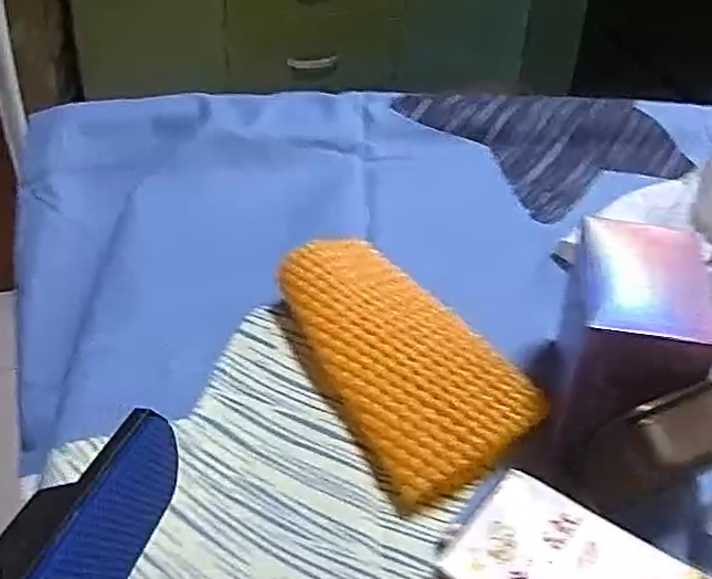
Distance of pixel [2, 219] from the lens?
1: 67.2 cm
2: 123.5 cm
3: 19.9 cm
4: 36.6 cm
2
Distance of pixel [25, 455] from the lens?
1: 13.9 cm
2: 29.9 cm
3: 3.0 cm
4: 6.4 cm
2
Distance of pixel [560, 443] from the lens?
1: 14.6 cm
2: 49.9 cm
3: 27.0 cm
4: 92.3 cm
3
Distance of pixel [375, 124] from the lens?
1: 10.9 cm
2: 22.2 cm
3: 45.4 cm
3
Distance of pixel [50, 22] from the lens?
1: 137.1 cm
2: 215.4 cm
1
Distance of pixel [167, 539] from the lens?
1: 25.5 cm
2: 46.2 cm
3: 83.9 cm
1
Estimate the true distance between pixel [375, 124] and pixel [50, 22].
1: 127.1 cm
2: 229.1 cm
1
